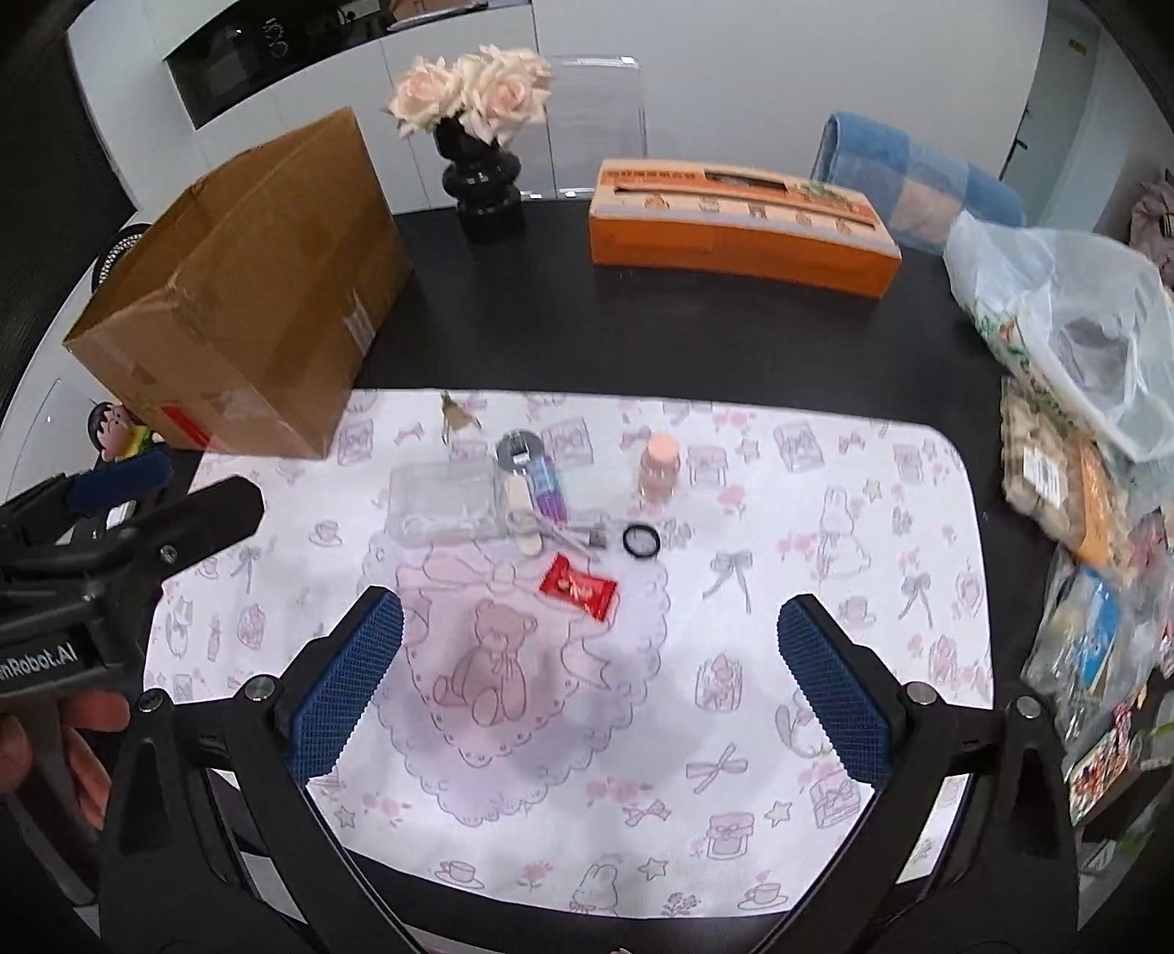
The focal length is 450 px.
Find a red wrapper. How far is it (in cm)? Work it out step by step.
Position in the image: (578, 585)
Opposite edges: (546, 571), (614, 604)
Span in pixels = √((614 − 546)² + (604 − 571)²) = 76 px
Physical span ≈ 5.0 cm
Depth = focal length × physical span ÷ span in pixels = 450 × 5.0 ÷ 76 = 29.6 cm
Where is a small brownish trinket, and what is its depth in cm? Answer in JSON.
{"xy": [456, 417], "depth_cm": 35.4}
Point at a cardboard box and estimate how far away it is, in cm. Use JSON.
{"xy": [250, 294], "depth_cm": 24.0}
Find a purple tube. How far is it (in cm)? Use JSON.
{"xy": [549, 494], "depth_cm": 31.6}
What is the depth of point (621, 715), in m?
0.258
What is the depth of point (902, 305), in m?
0.414
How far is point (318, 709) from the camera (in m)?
0.066
